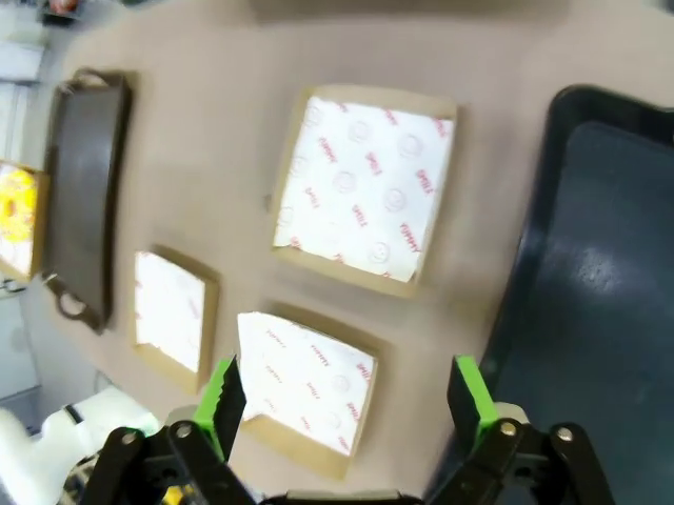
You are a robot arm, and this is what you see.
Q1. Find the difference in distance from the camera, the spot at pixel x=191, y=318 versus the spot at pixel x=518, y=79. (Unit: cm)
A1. 17.9 centimetres

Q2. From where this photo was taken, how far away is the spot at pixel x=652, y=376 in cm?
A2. 21.7 centimetres

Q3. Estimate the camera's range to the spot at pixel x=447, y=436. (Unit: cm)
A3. 30.5 centimetres

